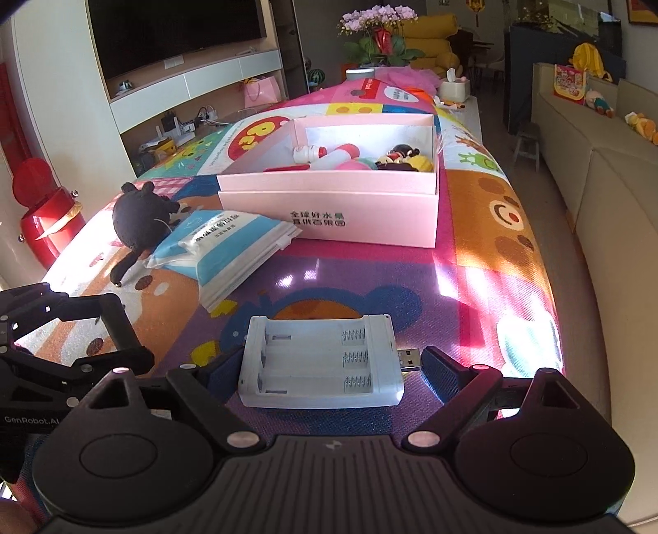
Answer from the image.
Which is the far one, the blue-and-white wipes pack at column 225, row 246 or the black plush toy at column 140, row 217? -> black plush toy
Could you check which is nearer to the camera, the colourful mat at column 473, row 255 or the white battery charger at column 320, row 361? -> white battery charger
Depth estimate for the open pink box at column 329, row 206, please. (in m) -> 0.249
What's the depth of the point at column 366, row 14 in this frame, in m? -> 1.012
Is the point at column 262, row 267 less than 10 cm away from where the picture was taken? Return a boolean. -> false
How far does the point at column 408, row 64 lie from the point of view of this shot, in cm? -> 122.0
